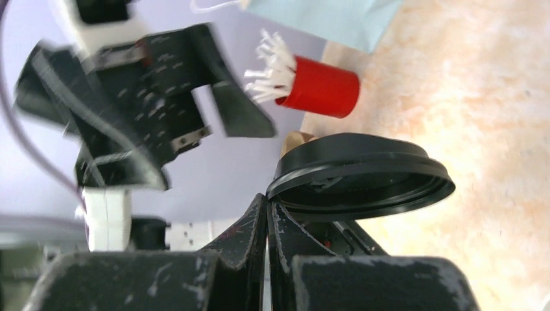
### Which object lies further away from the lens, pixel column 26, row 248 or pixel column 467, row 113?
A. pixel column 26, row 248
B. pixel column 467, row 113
A

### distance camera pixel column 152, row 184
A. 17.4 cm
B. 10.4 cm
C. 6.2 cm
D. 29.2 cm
A

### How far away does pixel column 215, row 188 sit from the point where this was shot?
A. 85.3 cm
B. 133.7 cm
A

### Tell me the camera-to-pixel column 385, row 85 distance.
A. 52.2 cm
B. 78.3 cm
A

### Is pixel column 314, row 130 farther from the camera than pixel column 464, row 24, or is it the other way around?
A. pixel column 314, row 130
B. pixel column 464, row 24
A

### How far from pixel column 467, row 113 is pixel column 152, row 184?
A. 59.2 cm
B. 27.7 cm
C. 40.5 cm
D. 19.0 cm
C

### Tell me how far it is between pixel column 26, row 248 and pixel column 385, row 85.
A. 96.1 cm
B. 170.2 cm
A

